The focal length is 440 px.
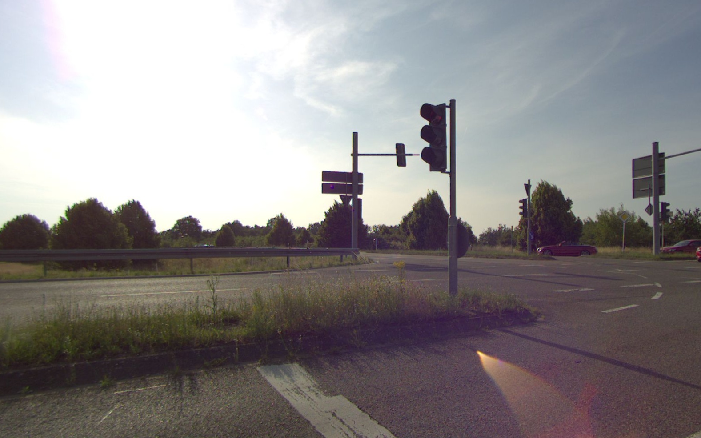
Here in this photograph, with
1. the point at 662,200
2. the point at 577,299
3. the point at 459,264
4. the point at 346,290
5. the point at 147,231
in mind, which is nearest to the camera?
the point at 346,290

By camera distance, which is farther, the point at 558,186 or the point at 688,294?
the point at 558,186

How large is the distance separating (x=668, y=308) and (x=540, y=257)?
15.7 meters

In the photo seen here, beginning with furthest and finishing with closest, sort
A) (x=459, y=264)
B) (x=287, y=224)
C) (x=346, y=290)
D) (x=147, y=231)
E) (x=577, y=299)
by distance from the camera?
(x=287, y=224) → (x=147, y=231) → (x=459, y=264) → (x=577, y=299) → (x=346, y=290)

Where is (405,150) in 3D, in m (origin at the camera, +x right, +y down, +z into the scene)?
(3.42, -4.05, 27.11)

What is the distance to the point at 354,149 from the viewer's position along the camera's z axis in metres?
26.1

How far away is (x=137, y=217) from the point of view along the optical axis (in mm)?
56404

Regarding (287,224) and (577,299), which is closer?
(577,299)

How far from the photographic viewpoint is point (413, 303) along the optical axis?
677 cm

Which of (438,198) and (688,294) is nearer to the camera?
(688,294)

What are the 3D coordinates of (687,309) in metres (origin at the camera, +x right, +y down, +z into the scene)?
(6.53, 1.68, 8.08)

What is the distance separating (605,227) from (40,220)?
88.8 m

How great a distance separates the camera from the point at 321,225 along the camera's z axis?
6691cm

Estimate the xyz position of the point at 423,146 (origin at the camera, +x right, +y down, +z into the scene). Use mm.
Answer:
(1274, -1210, 7554)

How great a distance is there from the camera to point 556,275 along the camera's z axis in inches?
561

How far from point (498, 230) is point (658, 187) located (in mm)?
43460

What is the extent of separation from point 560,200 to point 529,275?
3594cm

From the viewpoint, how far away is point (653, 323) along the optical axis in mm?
6804

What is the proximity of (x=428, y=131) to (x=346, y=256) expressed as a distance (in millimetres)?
16620

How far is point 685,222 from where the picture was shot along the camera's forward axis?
213 ft

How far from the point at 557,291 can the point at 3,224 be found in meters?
86.3

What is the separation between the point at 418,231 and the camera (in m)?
55.2

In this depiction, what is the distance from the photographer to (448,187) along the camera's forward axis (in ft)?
25.4
